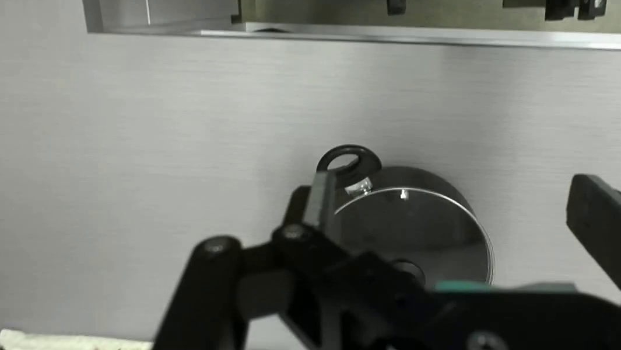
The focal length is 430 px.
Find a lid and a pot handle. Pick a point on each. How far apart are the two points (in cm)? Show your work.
Lid: pixel (406, 223), depth ≈ 55.4 cm
Pot handle: pixel (364, 166), depth ≈ 53.3 cm
Gap across the image ≈ 9.2 cm
Depth gap = 55.4 − 53.3 = 2.1 cm
Straight-line distance = √(gap across the image² + depth gap²) = √(9.2² + 2.1²) = 9.4 cm
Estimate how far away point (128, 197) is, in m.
0.679
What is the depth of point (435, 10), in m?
1.186
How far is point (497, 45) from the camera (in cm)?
59.1
